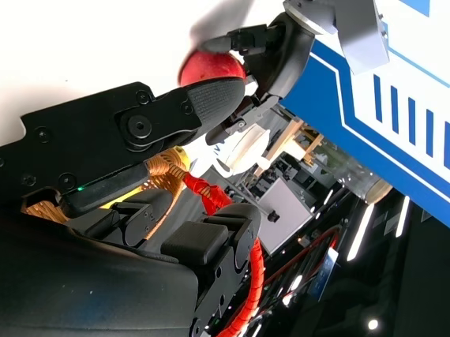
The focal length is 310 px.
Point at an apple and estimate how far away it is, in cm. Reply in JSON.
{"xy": [209, 67], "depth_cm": 35.6}
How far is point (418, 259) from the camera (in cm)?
333.7
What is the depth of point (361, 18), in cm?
27.6
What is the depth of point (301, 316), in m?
4.50
